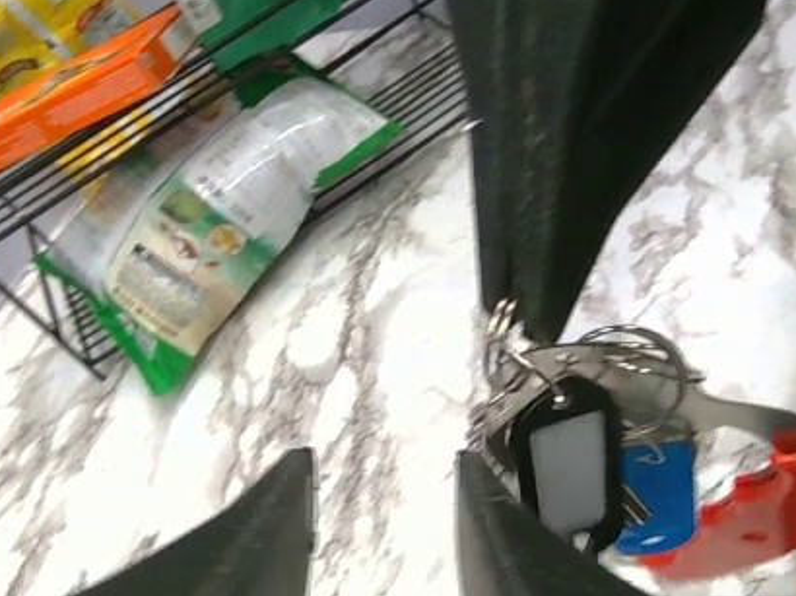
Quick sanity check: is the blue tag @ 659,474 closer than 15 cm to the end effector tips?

yes

